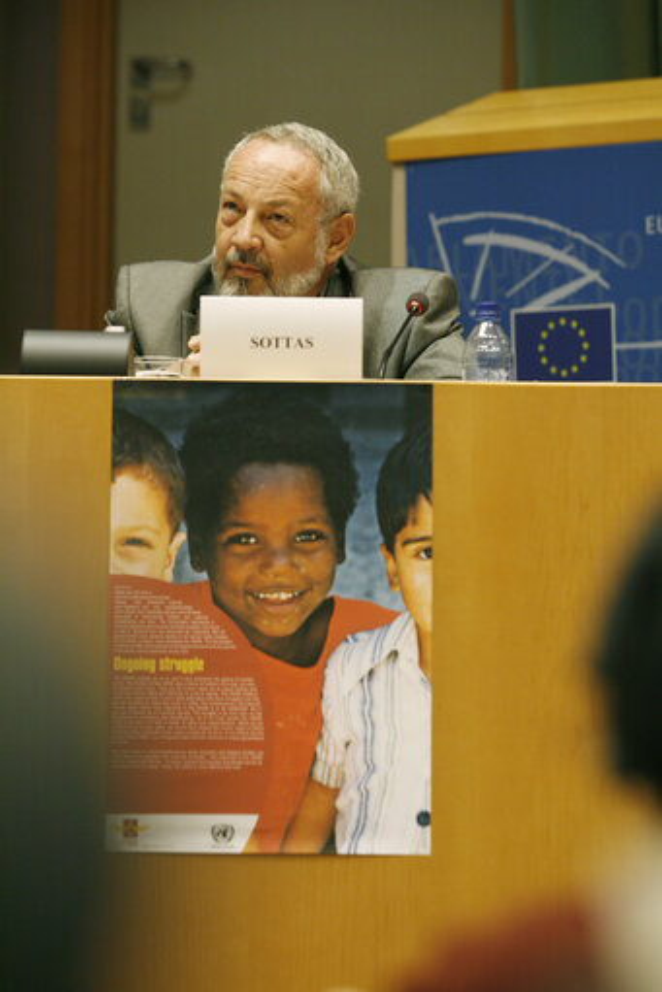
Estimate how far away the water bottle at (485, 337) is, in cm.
463.1
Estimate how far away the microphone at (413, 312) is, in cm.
433.0
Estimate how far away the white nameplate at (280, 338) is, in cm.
405.2
